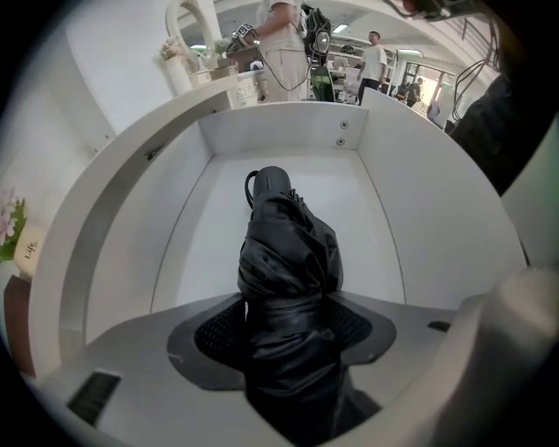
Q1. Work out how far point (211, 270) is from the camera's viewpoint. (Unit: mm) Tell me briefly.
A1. Point (211, 270) sits about 132 millimetres away.

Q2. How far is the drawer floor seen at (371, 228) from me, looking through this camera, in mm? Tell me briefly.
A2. It's roughly 143 millimetres from the lens.

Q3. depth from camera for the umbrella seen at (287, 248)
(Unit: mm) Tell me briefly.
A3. Estimated at 89 millimetres.

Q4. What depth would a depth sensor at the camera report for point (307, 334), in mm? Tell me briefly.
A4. 72 millimetres, roughly.

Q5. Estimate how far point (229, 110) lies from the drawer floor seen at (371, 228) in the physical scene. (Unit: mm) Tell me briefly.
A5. Around 272 millimetres, point to point.

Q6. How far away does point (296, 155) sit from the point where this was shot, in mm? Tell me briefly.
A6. The camera is 212 millimetres from point (296, 155).

